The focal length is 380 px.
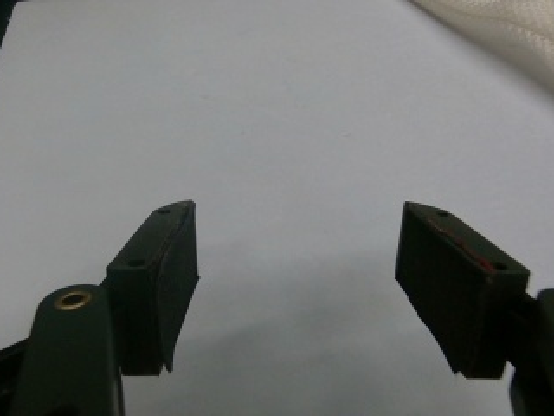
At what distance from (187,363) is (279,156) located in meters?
0.100

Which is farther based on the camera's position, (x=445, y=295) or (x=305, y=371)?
(x=305, y=371)

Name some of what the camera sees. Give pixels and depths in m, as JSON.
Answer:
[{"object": "bag", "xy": [553, 52], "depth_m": 0.207}]

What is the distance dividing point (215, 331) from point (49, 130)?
141 millimetres

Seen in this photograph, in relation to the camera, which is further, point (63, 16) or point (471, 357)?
point (63, 16)

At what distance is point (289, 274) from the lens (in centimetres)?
13.6

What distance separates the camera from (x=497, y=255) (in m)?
0.074

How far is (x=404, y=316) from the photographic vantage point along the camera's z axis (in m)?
0.127

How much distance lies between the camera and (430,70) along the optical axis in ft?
0.757

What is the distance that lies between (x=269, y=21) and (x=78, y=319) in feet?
0.859

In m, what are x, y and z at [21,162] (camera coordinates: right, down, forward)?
(-0.121, -0.022, 0.171)

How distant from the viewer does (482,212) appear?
6.25 inches

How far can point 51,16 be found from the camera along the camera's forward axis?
0.272 metres

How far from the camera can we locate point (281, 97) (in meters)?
0.208

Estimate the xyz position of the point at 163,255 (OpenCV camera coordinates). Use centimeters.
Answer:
(-2.2, 0.9, 7.3)

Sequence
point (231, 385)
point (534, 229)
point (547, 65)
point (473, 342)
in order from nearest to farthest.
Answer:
point (473, 342)
point (231, 385)
point (534, 229)
point (547, 65)

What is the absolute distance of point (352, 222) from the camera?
153 millimetres

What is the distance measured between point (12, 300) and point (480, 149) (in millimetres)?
208
